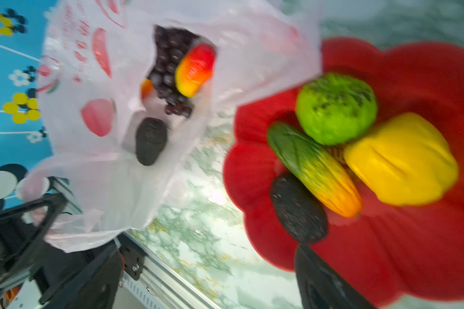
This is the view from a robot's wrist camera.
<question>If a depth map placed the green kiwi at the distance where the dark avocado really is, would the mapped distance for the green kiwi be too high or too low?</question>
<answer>too high</answer>
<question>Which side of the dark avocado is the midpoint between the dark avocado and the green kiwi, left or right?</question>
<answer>right</answer>
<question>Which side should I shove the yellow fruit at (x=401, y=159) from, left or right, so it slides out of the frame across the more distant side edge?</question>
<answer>right</answer>
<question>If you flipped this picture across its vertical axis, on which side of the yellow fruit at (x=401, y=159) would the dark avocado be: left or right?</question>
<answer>right</answer>
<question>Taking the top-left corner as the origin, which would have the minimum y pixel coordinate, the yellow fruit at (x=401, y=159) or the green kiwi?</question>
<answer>the green kiwi</answer>
